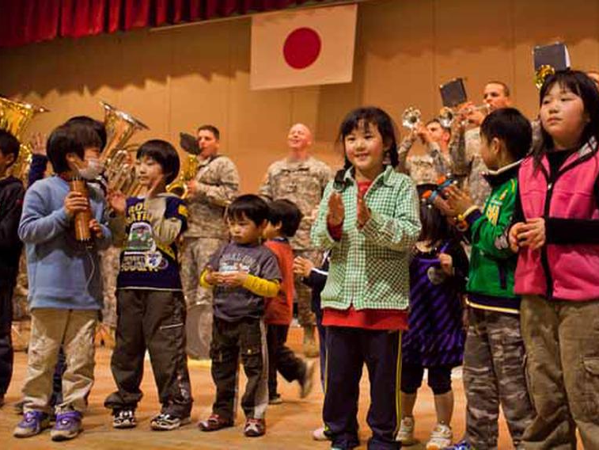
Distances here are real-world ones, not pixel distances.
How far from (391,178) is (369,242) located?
246 mm

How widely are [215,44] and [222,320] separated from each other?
5850mm

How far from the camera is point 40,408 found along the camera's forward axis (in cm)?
320

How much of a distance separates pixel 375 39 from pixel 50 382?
5431 mm

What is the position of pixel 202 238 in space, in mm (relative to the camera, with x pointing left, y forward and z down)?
(696, 5673, 94)

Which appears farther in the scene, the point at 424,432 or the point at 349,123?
the point at 424,432

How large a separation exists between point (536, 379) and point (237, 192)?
3.83 metres

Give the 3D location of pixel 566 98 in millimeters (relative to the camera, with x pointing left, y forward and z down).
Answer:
(-774, 2311, -367)

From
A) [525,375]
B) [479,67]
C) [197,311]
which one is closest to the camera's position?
[525,375]

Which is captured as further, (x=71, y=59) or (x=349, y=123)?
(x=71, y=59)

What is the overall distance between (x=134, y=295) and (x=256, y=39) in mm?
5254

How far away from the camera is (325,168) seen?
228 inches

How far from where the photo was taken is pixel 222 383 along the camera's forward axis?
10.8ft

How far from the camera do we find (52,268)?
3.18 meters

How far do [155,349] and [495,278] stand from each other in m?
1.46

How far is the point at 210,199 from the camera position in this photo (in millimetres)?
5593

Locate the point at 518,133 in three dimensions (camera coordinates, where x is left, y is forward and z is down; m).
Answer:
(-0.73, 2.66, -0.31)

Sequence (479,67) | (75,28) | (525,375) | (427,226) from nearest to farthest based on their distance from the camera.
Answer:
(525,375), (427,226), (479,67), (75,28)

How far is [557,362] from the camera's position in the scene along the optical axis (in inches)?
90.5

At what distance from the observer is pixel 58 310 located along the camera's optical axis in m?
3.19

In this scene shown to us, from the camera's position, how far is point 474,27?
7.28m

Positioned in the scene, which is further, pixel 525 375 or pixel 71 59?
pixel 71 59

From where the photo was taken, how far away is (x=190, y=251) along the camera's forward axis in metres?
5.73
